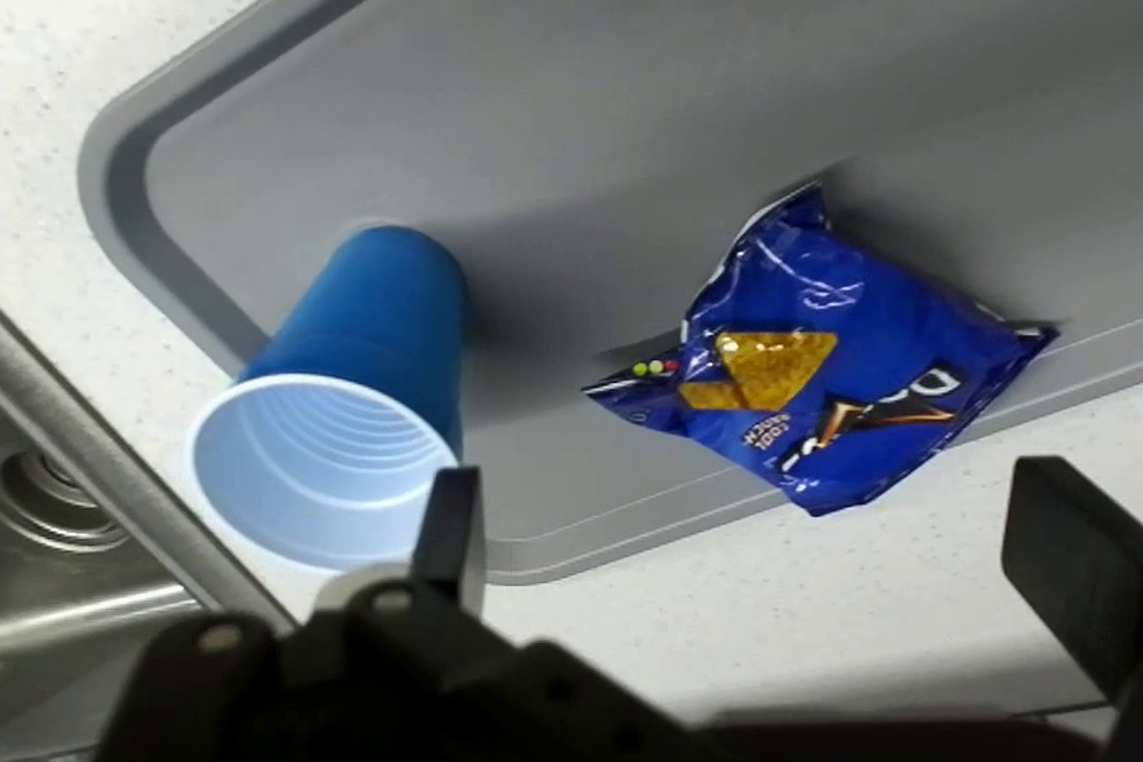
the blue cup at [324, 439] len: 130 mm
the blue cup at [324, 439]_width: 67 mm
